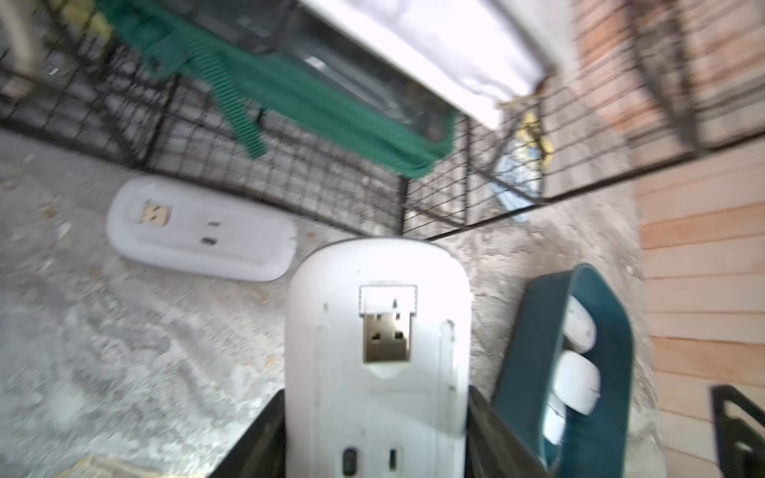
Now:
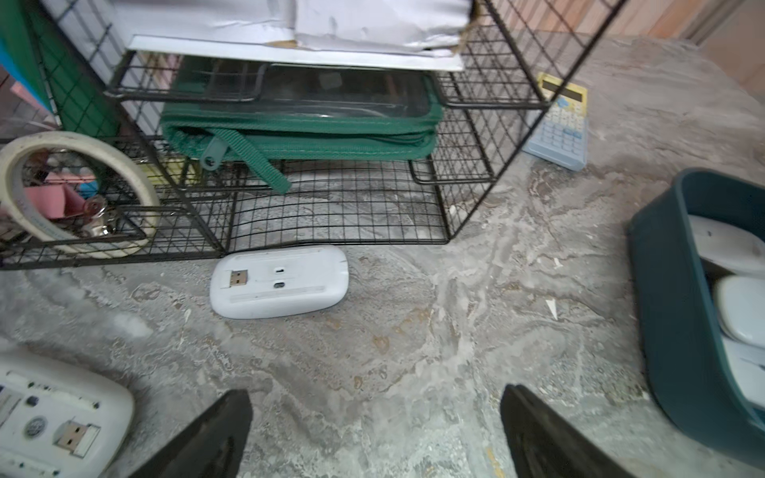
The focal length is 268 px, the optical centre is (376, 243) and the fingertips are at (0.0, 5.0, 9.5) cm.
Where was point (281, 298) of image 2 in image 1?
[207, 258]
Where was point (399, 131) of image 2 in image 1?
[407, 149]
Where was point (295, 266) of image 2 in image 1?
[235, 225]
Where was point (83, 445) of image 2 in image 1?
out of view
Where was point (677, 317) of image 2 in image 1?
[530, 369]
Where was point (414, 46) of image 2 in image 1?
[468, 84]
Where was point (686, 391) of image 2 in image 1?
[512, 421]
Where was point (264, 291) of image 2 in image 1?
[187, 242]
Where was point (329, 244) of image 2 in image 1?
[281, 210]
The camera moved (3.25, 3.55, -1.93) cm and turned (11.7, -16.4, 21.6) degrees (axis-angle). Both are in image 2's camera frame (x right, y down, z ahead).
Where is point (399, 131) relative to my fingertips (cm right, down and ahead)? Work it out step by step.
In image 1: (407, 149)
Lens distortion: small
Corrected for the turn = (407, 149) rotated by (-11.7, 16.4, -21.6) degrees = (456, 184)
Shift in x = 456 − 399 = 57 px
Pixels from centre = 456 − 376 = 80 px
Depth = (focal length × move right − pixels from centre × move ahead) ÷ shift = (268 × 3.25 − 80 × (-1.93)) ÷ 57 = (871 − (-154.4)) ÷ 57 = 1025.4 ÷ 57 = 18.0 cm
Right of the camera ≈ 1.5 cm
Down from the camera ≈ -7.0 cm
Offset = (right, down, depth) − fingertips = (1.5, -7.0, 18.0) − (0.0, 5.0, 9.5) = (1.5, -12.0, 8.5) cm
Is that point where the fingertips would close? no
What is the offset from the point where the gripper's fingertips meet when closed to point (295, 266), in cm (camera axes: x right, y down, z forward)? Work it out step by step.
In image 1: (235, 225)
Lens distortion: small
Corrected for the turn = (235, 225) rotated by (-11.7, 16.4, -21.6) degrees = (331, 314)
Shift in y = 314 − 266 = 48 px
Pixels from centre = 314 − 243 = 71 px
Depth = (focal length × move down − pixels from centre × move ahead) ÷ shift = (268 × 3.55 − 71 × (-1.93)) ÷ 48 = (951.4 − (-137.03)) ÷ 48 = 1088.43 ÷ 48 = 22.7 cm
Right of the camera ≈ -6.8 cm
Down from the camera ≈ 1.8 cm
Offset = (right, down, depth) − fingertips = (-6.8, 1.8, 22.7) − (0.0, 5.0, 9.5) = (-6.8, -3.2, 13.2) cm
Is that point where the fingertips would close? no
